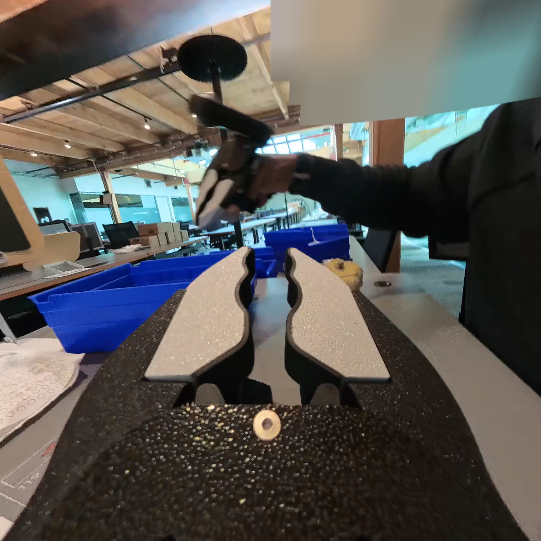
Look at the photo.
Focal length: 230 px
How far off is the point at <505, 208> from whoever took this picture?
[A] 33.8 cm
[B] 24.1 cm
[B]
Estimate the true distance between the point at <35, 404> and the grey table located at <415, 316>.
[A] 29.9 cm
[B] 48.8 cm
[B]
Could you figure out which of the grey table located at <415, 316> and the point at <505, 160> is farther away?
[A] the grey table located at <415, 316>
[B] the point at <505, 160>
[A]
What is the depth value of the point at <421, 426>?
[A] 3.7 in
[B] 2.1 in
[B]
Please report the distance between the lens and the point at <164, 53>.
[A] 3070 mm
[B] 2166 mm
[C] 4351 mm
[A]
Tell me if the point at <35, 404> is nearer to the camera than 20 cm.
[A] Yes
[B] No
[B]
